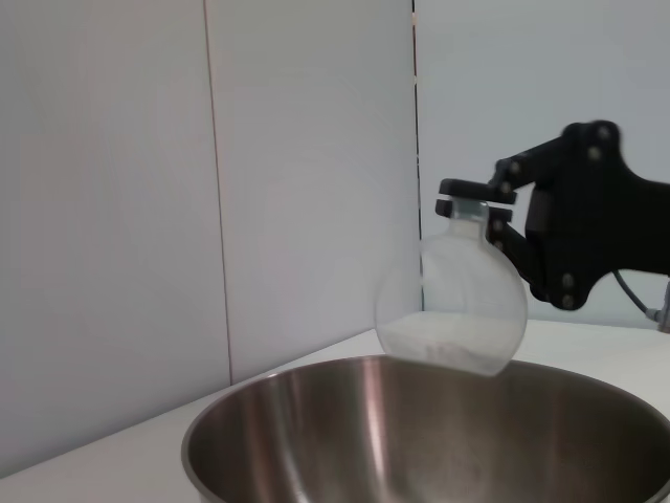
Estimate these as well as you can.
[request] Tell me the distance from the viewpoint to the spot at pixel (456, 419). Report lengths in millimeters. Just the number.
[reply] 390
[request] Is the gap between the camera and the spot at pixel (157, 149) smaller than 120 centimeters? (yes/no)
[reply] Yes
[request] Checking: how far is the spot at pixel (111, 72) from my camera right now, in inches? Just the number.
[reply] 21
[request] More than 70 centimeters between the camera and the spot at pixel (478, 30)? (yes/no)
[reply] Yes
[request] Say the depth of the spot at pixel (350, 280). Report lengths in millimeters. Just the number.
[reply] 820
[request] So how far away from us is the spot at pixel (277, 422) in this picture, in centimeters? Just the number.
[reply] 37
